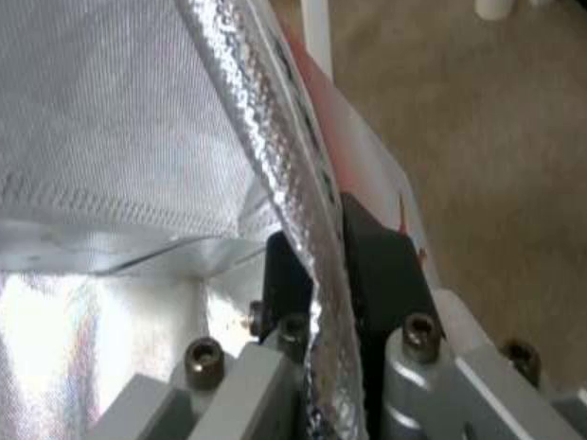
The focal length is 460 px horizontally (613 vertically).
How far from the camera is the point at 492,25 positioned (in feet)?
3.338

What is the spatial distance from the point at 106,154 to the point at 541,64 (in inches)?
38.59

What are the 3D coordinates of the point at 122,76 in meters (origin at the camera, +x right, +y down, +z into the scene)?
(-0.057, -0.036, 0.152)

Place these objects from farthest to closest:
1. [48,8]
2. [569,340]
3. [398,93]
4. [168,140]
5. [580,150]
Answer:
[398,93], [580,150], [569,340], [168,140], [48,8]

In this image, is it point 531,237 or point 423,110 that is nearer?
point 531,237

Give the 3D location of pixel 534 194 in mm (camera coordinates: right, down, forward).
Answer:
(419, -33, 797)

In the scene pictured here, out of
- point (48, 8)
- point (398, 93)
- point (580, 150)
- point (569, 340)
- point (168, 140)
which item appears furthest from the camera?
point (398, 93)

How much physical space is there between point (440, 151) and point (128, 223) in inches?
30.84

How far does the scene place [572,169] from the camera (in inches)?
31.63

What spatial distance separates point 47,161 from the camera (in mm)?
157

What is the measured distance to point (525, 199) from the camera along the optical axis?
2.604ft

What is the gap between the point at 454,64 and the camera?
0.983 meters

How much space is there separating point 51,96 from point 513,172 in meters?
0.831

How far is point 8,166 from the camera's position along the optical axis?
150 mm

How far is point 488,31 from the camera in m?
1.011

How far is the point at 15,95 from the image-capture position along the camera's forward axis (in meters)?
0.139

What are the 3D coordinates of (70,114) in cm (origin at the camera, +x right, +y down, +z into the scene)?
(-7.5, -2.7, 15.3)

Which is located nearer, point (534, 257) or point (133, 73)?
point (133, 73)

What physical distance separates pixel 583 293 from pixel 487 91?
368mm

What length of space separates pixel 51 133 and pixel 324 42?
833 mm

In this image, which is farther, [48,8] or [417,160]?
[417,160]

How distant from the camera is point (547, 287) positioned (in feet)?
2.338

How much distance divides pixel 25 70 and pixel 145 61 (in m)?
0.035
